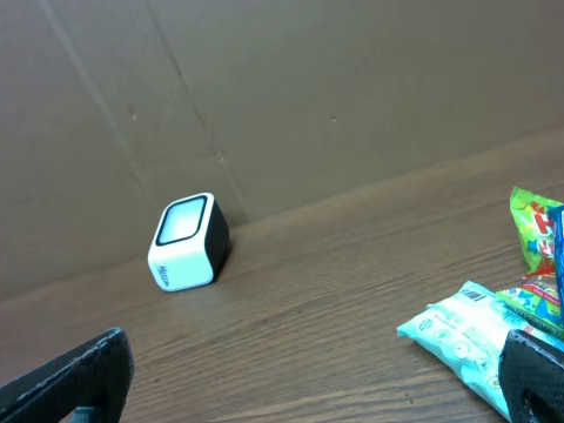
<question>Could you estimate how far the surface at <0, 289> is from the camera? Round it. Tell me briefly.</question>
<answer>79cm.</answer>
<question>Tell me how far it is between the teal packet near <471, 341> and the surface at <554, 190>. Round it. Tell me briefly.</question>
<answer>Just about 26cm.</answer>
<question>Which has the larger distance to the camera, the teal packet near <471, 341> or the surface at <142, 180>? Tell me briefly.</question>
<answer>The surface at <142, 180>.</answer>
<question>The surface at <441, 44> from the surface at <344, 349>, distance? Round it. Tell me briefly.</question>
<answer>Somewhere around 44cm.</answer>
